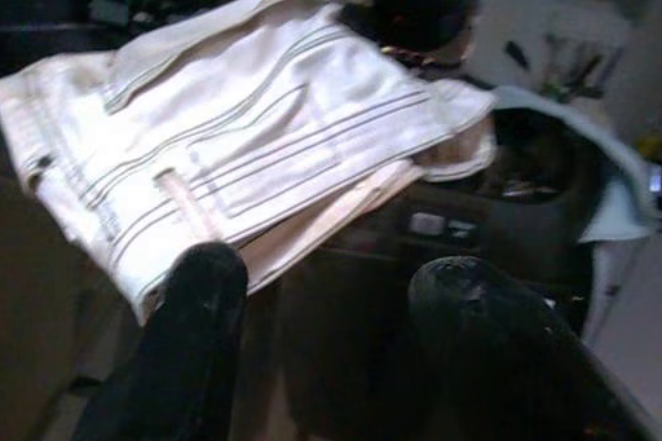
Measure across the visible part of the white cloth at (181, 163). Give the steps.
Real size ≈ 20.8 cm
Opposite edges: (46, 207), (428, 83)
Apparent size = √((428 - 46)² + (207 - 83)²) = 402 px
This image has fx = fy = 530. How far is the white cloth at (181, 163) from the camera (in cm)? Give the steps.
Distance from the camera = focal length × real size / apparent size = 530 × 20.8 / 402 = 27.4 cm
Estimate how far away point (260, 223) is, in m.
0.236
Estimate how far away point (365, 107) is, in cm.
26.3
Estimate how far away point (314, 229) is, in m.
0.249
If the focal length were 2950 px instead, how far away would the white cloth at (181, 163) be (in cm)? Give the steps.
Distance from the camera = focal length × real size / apparent size = 2950 × 20.8 / 402 = 152.6 cm
